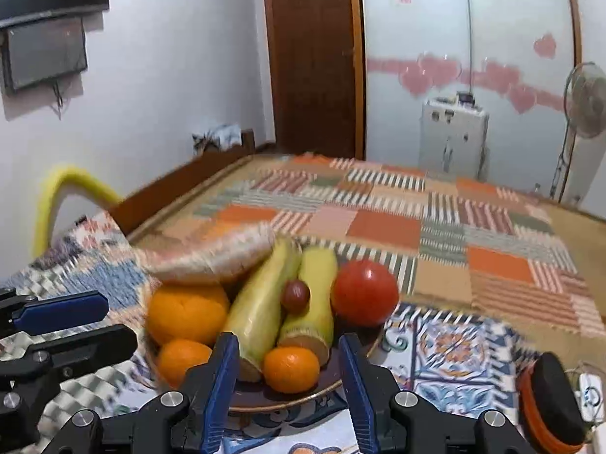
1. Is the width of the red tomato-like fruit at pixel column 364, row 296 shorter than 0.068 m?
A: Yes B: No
A
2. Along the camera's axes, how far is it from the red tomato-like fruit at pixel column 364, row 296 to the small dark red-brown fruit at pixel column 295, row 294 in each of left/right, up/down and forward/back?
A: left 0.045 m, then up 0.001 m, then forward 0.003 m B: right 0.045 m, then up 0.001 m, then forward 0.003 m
A
